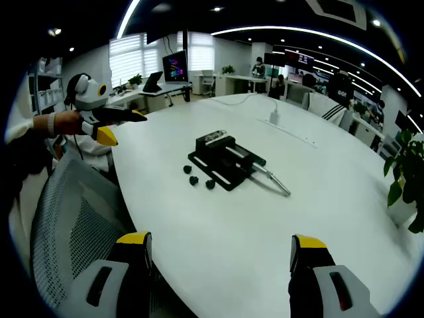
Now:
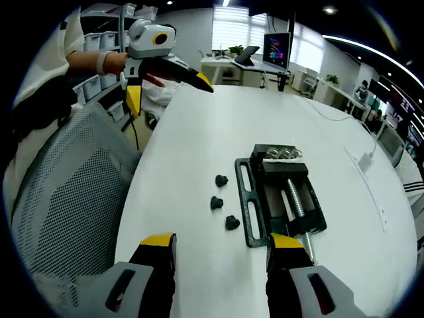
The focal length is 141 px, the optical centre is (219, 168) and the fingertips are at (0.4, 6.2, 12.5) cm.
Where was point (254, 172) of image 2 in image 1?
[204, 153]
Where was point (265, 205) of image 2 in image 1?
[221, 164]
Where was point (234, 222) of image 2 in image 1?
[211, 181]
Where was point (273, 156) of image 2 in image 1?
[210, 138]
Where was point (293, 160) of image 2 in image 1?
[222, 136]
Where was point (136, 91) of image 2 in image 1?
[107, 129]
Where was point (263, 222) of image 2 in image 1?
[226, 175]
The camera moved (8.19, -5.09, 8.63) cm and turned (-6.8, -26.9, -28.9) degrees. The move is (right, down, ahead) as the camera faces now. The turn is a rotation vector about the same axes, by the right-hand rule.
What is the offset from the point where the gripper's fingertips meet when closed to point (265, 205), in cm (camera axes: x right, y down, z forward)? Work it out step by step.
In image 1: (221, 164)
Lens distortion: small
Corrected for the turn = (221, 164) rotated by (6.8, 26.9, 28.9) degrees = (297, 166)
Shift in y = 166 - 205 = -39 px
Pixels from centre = 166 - 168 = -2 px
Depth = (focal length * move down - pixels from centre * move ahead) / shift = (141 * (-5.09) - (-2) * 8.63) / (-39) = (-717.69 - (-17.26)) / (-39) = -700.43 / (-39) = 18.0 cm
Right of the camera ≈ 6.4 cm
Down from the camera ≈ 5.1 cm
From the fingertips = (right, down, depth) - fingertips = (6.4, 5.1, 18.0) - (0.4, 6.2, 12.5) = (6.0, -1.1, 5.5) cm
Between the fingers? no
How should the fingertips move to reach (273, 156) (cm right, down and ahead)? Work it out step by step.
In image 1: (210, 138)
Lens distortion: too large to triangulate
Depth ≈ 19.1 cm
Right of the camera ≈ 7.9 cm
Down from the camera ≈ -1.7 cm
From the fingertips = (right, down, depth) - fingertips = (7.9, -1.7, 19.1) - (0.4, 6.2, 12.5) = (7.5, -7.9, 6.6) cm
Between the fingers? no
